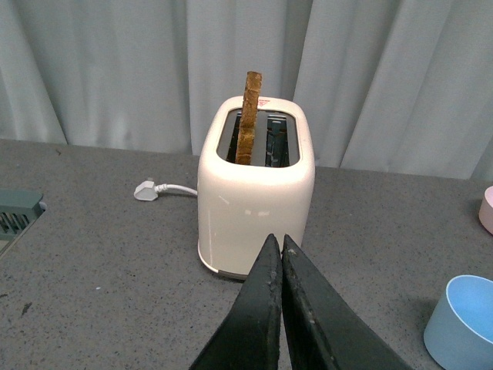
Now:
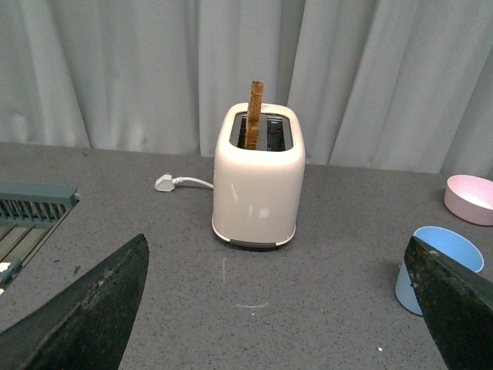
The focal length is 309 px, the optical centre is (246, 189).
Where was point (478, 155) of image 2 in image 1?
out of view
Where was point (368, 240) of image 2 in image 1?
[388, 269]
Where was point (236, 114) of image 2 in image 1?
[230, 111]
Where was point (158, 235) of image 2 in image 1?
[132, 259]
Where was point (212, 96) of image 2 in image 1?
[204, 86]
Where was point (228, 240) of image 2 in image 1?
[216, 270]
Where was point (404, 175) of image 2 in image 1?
[429, 181]
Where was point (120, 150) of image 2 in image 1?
[100, 147]
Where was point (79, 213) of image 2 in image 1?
[41, 228]
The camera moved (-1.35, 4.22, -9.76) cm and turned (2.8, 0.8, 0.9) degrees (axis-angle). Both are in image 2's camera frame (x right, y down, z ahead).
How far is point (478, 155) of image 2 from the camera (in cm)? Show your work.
Same point in image 1: out of view, so can't triangulate
Depth by eye ≈ 69.6 cm
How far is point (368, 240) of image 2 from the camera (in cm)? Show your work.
Same point in image 1: (388, 269)
Lens distortion: small
Corrected for the turn = (388, 269) rotated by (-2.8, -0.8, -0.9) degrees = (386, 283)
Parallax in y = 283 - 240 = 43 px
Pixels from centre = 283 - 189 = 94 px
Depth = (focal length · move down - pixels from centre · move ahead) / parallax = (309 · 4.22 - 94 · (-9.76)) / 43 = (1303.98 - (-917.44)) / 43 = 2221.42 / 43 = 51.7 cm
